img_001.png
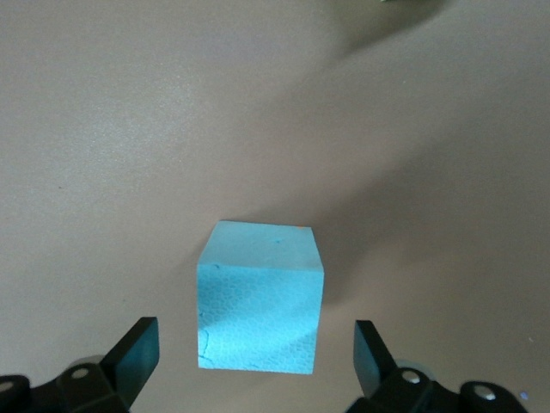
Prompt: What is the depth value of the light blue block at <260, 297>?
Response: 155 mm

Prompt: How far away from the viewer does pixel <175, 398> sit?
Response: 246 mm

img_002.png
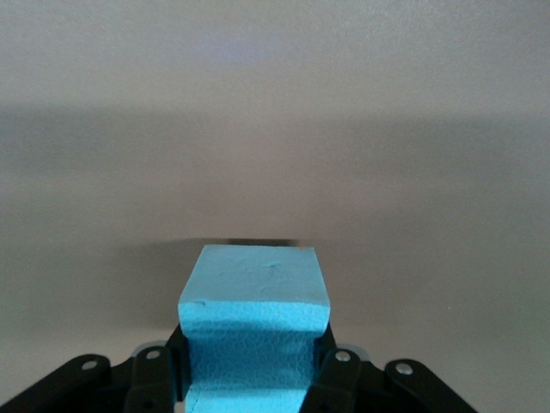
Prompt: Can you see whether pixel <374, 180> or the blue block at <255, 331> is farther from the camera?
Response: pixel <374, 180>

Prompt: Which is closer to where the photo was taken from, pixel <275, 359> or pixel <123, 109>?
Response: pixel <275, 359>

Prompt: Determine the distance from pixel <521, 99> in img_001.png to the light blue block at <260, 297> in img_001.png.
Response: 183 mm

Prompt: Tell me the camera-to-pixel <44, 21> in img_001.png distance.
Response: 175 mm

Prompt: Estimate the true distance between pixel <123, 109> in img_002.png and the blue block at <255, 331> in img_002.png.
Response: 121 mm

